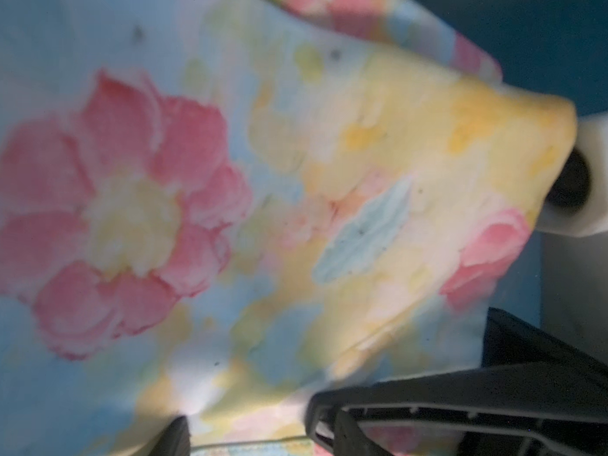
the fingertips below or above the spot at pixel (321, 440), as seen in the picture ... above
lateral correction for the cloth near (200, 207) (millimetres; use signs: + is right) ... -16
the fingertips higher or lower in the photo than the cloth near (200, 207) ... lower
